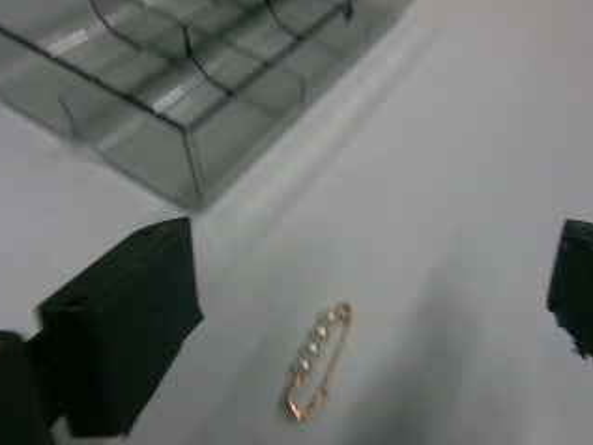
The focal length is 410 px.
What's the length of the vector from point 122,51 to the small gold safety pin seen at 320,361? Roughly is fine. about 17 cm
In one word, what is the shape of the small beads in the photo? Round
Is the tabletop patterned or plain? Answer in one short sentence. The tabletop is plain, with no printed pattern.
Give me the depth of the small gold safety pin seen at 320,361. Roughly is fine. about 12 cm
Estimate the camera's range to point 470,143. Roughly is fine. about 18 cm
Checking: how far is point 318,410 from my camera right now? Roughly is fine. about 12 cm
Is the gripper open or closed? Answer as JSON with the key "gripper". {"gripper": "open"}
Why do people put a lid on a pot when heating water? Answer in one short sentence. A lid keeps the heat in so the water boils faster.
